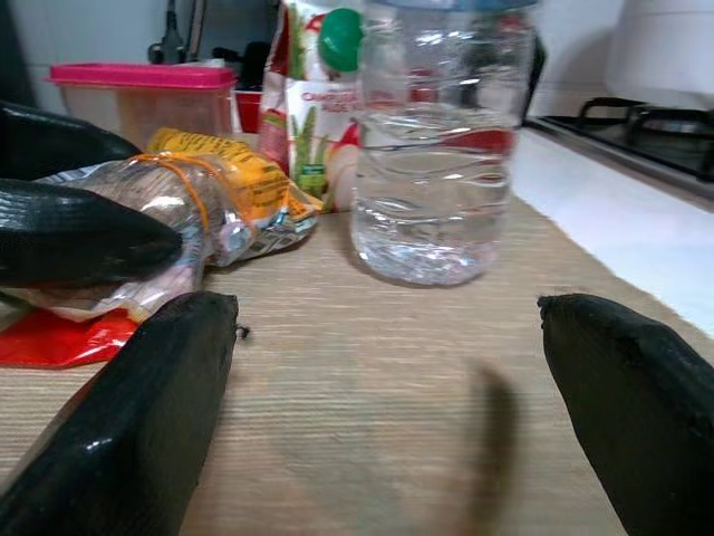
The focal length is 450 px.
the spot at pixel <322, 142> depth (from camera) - 252 mm.
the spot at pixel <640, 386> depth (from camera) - 67 mm.
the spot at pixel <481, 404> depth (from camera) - 122 mm.
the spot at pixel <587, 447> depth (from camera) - 82 mm.
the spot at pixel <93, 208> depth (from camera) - 130 mm.
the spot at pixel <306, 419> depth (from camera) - 116 mm.
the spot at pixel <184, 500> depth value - 70 mm.
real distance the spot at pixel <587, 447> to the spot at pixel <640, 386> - 22 mm.
